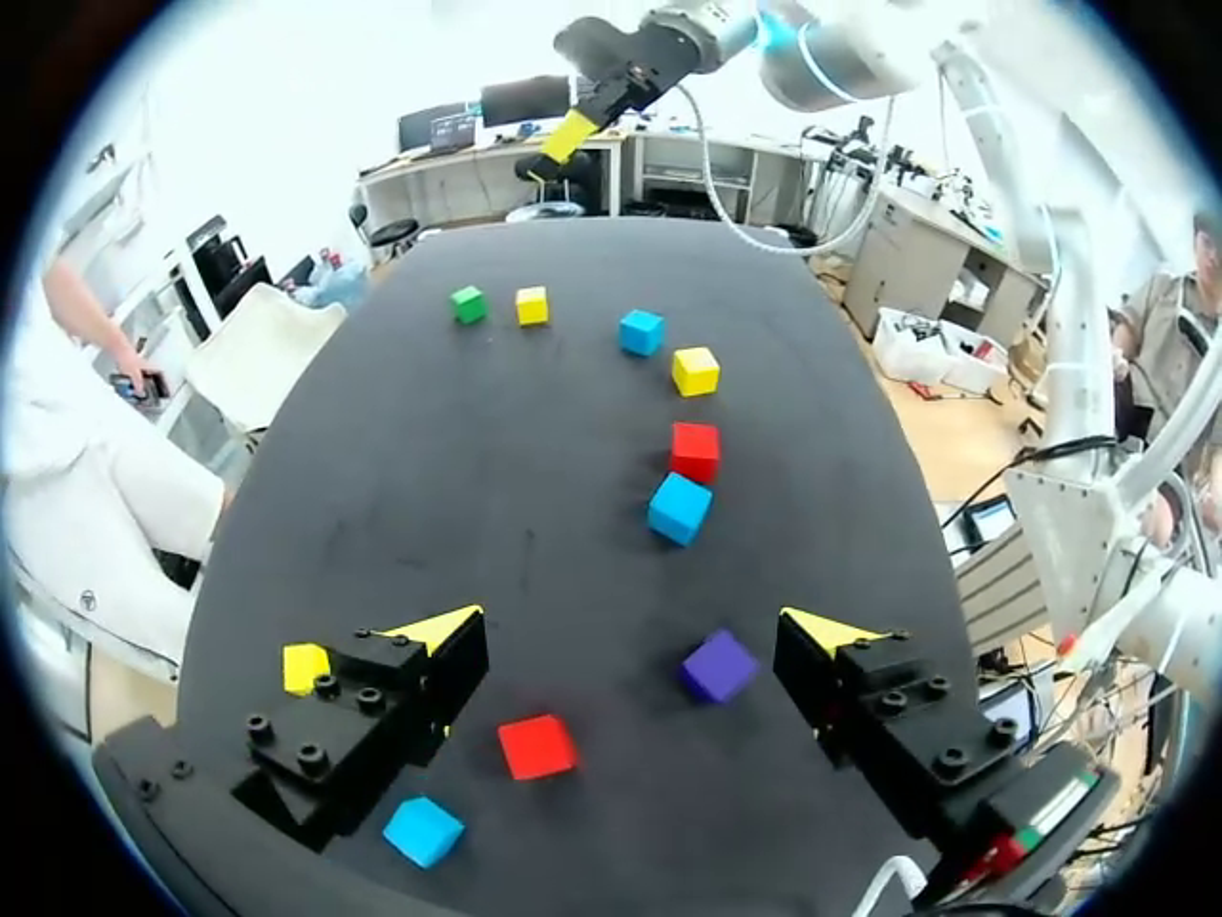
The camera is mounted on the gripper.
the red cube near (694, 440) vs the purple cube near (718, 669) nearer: The purple cube
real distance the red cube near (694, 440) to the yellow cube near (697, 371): 7.6 cm
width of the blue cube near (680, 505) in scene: 3.4 cm
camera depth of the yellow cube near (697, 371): 32.2 cm
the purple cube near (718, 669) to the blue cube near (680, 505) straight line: 10.2 cm
